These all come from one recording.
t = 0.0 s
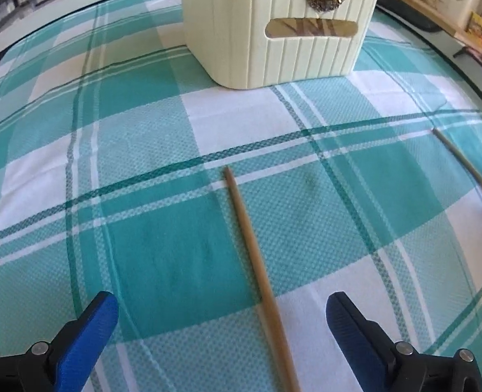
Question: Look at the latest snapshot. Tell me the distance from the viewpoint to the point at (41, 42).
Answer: 31.1 cm

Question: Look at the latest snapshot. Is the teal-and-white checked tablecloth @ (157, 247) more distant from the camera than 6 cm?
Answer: Yes

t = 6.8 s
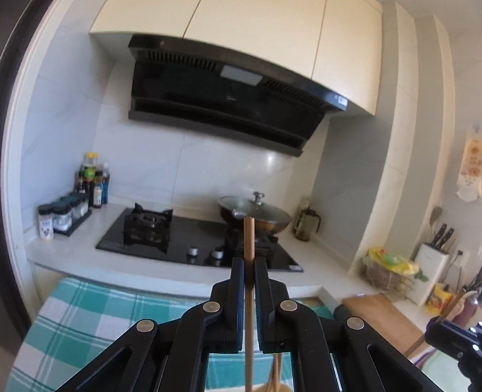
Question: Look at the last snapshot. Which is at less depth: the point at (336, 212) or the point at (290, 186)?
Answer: The point at (336, 212)

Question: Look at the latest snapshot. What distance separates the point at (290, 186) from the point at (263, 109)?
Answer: 49.7 cm

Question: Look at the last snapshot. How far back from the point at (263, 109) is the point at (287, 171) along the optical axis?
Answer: 28.9 cm

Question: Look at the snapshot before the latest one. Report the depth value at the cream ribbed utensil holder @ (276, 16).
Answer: 15.0 cm

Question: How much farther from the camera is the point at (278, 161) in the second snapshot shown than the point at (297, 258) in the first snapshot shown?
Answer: 103.8 cm

